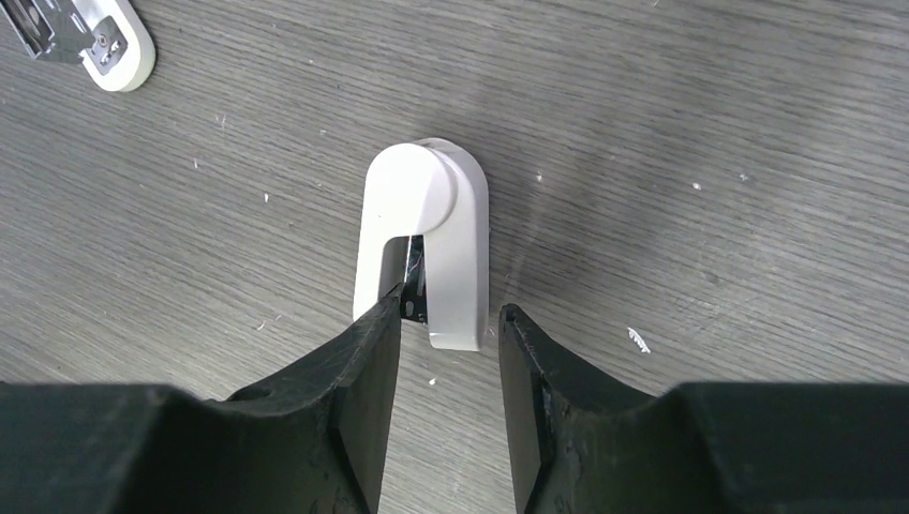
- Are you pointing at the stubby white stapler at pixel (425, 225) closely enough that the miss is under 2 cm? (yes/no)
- No
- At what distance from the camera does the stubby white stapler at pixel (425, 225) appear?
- 13.0 cm
